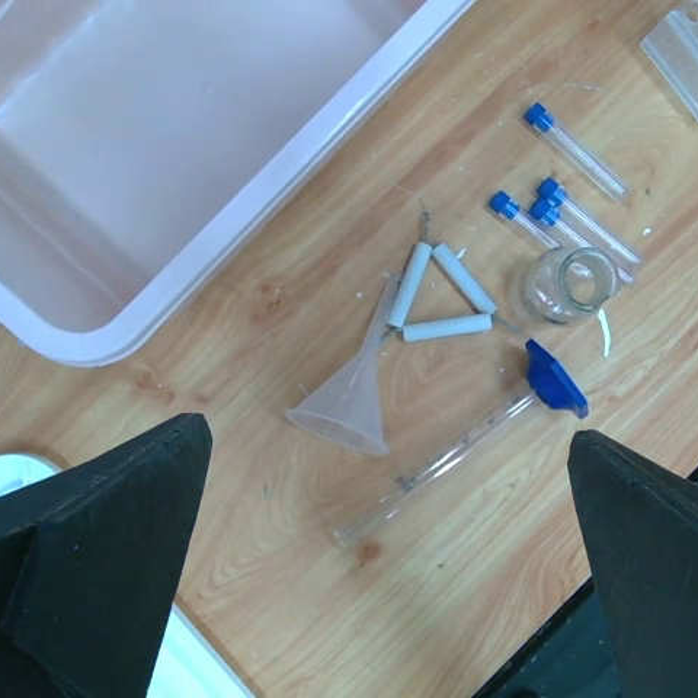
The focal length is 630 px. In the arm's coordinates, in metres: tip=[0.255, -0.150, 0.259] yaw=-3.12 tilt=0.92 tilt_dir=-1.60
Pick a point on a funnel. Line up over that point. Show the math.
Funnel: pixel (338, 413)
Going straight down, the gripper lands at: (362, 404)
Error right in the image ≈ -0.013 m
Error up in the image ≈ -0.005 m
Image right, in the arm's axes = (cos(yaw), sin(yaw)) = (cos(-3.12), sin(-3.12)) = (-1.000, -0.022)
Image up, in the arm's axes = (-sin(yaw), cos(yaw)) = (0.022, -1.000)
Move = error right × image right + error up × image up = -0.013 × (-1.000, -0.022) + (-0.005) × (0.022, -1.000) = (0.013, 0.005) m
Goal = tip + move = (0.255, -0.150) + (0.013, 0.005) = (0.268, -0.145) m
Length of the move = √(0.013² + 0.005²) = 0.014 m
Lined up before the move (within 0.02 m)? 0.014 < 0.02, so yes
